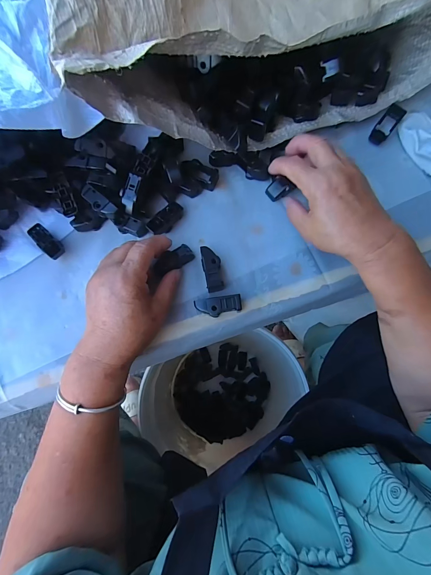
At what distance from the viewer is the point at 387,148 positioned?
37.7cm

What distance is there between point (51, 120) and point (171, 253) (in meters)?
0.15

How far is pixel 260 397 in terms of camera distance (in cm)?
75.4

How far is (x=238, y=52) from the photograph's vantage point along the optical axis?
0.889 ft

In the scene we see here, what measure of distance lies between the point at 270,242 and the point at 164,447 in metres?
0.43

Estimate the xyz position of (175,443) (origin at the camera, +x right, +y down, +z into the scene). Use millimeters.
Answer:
(-81, 321, 589)

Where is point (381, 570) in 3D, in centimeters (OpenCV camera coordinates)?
(10.3, 17.6, 17.3)

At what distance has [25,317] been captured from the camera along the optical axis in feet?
1.03

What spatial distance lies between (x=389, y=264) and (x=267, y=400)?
0.59 meters

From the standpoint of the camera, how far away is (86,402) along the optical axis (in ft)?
0.82

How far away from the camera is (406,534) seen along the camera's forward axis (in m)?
0.17

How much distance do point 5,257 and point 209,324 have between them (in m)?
0.24

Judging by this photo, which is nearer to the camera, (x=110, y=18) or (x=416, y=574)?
(x=416, y=574)

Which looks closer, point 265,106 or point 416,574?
point 416,574

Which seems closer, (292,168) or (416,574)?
(416,574)

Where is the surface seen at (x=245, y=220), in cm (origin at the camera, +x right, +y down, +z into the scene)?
(3.7, -8.1, 35.0)

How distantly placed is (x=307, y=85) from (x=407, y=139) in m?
0.15

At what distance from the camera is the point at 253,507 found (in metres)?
0.23

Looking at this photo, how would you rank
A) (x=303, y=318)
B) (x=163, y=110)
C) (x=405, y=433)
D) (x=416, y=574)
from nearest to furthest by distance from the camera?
(x=416, y=574), (x=405, y=433), (x=163, y=110), (x=303, y=318)

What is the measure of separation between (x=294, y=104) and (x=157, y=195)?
195mm

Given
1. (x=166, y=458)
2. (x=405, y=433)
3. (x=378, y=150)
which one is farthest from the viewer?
(x=166, y=458)

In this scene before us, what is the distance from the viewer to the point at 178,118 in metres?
0.29

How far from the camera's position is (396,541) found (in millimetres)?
171
